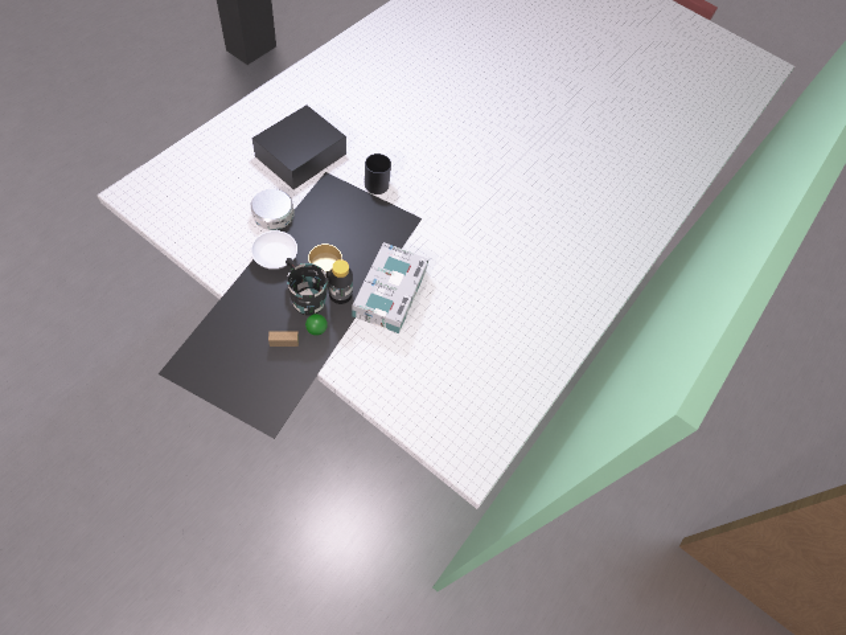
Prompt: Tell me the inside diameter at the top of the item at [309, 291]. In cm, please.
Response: 6.7 cm

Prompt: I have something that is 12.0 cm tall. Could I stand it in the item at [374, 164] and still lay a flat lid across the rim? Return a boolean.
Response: false

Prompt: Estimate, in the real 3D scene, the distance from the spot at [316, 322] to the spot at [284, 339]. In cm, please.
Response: 6.4 cm

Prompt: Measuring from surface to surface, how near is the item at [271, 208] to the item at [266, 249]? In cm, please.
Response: 1.8 cm

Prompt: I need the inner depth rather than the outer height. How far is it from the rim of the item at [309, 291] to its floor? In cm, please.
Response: 7.9 cm

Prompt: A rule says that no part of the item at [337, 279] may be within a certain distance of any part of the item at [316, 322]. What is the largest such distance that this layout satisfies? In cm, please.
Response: 4.8 cm

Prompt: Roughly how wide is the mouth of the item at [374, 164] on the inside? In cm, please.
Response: 5.2 cm

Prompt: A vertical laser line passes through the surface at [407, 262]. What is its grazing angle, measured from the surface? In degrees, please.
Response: 90 deg

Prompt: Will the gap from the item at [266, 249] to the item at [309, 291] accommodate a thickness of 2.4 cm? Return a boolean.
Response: false

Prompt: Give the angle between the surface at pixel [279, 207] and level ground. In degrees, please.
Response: 0 deg

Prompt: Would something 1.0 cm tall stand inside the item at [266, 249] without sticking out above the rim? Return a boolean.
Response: true

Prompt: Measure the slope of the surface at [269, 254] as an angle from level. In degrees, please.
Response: 0 deg

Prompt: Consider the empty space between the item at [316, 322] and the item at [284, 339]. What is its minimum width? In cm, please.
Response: 1.7 cm

